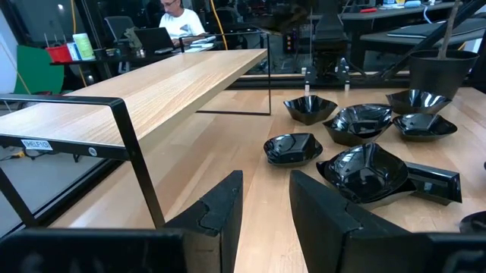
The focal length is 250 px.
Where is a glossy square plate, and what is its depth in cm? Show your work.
Location: (309, 108)
Edge pixels: (290, 115), (334, 103)
Apparent span = sqrt((334 - 290)^2 + (115 - 103)^2) = 46 px
Actual span ≈ 9.0 cm
Distance = focal length * actual span / apparent span = 250 * 9.0 / 46 = 48.9 cm
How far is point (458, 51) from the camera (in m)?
0.513
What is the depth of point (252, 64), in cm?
41.6
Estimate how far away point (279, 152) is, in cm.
37.6
